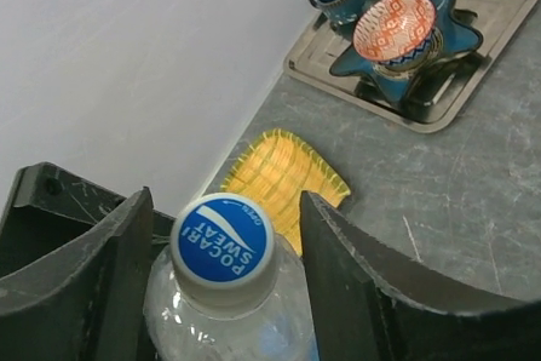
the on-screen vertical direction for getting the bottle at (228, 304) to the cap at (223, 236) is up
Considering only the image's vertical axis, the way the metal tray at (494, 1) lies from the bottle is up.
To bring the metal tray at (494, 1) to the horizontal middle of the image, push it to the left.
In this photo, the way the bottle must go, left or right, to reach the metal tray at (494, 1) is right.
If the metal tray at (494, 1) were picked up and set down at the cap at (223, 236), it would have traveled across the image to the left.
